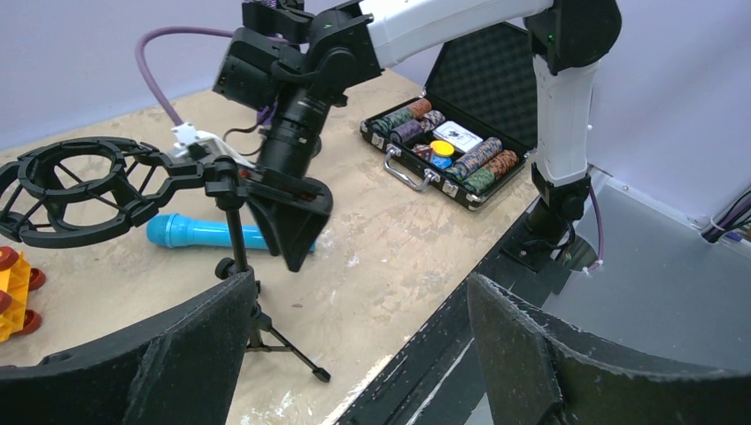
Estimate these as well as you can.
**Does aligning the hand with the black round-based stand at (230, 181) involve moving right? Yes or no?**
no

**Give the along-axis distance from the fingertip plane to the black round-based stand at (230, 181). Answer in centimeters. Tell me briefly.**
Close to 10.5 cm.

